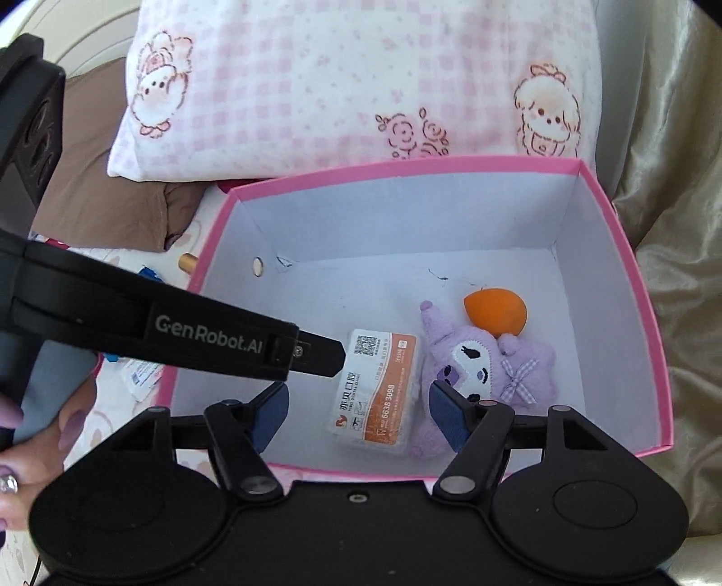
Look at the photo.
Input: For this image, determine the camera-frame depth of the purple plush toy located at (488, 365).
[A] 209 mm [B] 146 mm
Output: [A] 209 mm
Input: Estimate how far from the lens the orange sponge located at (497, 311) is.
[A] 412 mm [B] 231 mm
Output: [B] 231 mm
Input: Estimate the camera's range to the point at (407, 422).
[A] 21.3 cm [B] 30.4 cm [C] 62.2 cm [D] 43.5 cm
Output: [A] 21.3 cm
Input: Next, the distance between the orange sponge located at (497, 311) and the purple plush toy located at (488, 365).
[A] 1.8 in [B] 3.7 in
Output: [A] 1.8 in
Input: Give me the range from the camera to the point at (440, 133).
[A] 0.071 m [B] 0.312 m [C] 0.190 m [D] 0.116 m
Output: [B] 0.312 m
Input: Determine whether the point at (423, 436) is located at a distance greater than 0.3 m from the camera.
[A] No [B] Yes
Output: [A] No
